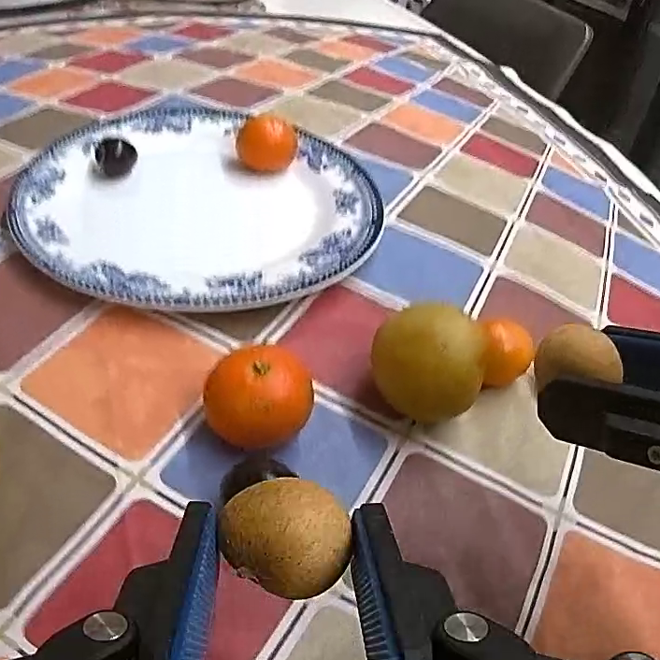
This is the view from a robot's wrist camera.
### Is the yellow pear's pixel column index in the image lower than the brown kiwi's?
no

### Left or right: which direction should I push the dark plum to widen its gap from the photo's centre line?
left

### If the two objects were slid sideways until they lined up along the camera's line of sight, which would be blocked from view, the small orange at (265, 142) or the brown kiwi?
the small orange

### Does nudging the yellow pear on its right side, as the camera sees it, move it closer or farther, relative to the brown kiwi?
closer

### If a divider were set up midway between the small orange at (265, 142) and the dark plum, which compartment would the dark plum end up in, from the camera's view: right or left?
left

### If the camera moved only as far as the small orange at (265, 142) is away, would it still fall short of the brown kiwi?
no

